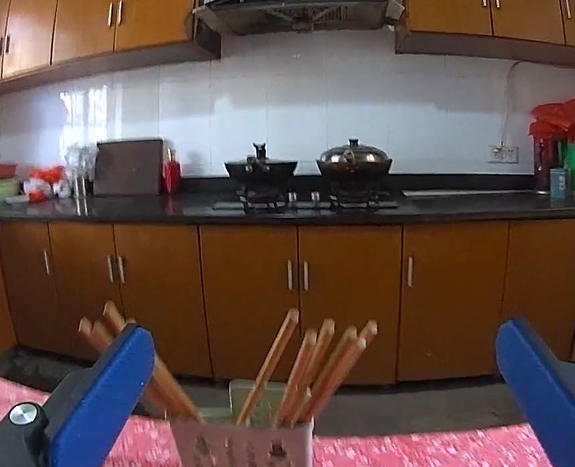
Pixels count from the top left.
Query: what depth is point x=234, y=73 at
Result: 78.8 inches
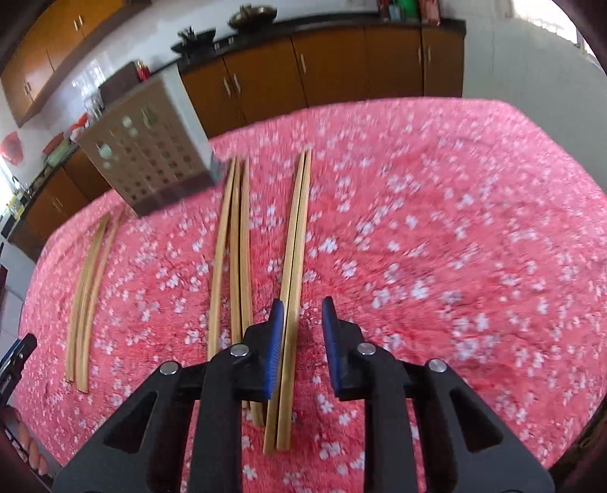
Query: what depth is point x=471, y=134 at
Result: 9.1 inches
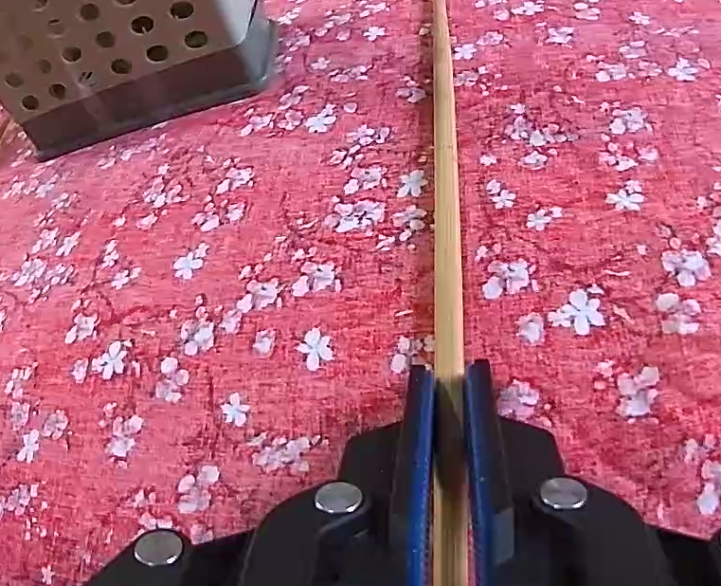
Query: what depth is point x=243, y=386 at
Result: 5.9 inches
